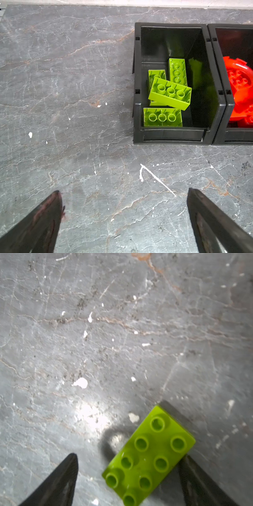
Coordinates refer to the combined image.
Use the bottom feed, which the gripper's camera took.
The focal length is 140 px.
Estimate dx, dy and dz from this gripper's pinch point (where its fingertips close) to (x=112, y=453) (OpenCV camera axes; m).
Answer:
(-0.012, 0.004, 0.016)

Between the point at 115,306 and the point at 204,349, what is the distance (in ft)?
0.240

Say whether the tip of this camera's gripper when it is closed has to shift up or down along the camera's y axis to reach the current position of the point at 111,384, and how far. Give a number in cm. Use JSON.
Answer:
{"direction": "up", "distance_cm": 4.7}

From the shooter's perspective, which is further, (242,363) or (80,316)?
(80,316)

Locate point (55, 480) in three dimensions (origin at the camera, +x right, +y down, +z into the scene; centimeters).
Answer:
(-3.3, 4.5, 6.8)

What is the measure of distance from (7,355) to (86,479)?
13.8 cm

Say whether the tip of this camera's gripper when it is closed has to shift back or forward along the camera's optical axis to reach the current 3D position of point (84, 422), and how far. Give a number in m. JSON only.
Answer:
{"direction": "forward", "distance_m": 0.025}

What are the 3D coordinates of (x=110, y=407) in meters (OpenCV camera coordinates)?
(-0.012, 0.021, 0.112)

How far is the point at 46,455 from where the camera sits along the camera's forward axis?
129 millimetres

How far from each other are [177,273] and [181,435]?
0.104 metres

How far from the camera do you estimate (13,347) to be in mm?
145

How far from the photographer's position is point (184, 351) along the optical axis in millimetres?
98

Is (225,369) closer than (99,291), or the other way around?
(225,369)

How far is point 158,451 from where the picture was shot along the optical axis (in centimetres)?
8.8

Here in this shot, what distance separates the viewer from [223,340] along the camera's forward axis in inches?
3.59

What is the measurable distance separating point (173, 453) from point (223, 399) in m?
0.046

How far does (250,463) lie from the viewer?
3.35 inches

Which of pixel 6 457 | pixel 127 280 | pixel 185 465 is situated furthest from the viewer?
pixel 6 457

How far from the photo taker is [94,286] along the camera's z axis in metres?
0.120

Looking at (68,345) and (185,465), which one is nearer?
(185,465)

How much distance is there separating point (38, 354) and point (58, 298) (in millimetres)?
52

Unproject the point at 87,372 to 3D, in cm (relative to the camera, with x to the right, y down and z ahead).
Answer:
(-3.2, -0.5, 11.9)

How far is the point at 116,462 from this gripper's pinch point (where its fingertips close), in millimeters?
10

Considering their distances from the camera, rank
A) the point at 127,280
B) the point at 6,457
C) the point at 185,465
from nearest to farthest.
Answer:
the point at 185,465, the point at 127,280, the point at 6,457

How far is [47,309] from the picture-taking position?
0.133 m

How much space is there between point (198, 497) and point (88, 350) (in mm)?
116

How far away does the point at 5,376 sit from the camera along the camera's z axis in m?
0.147
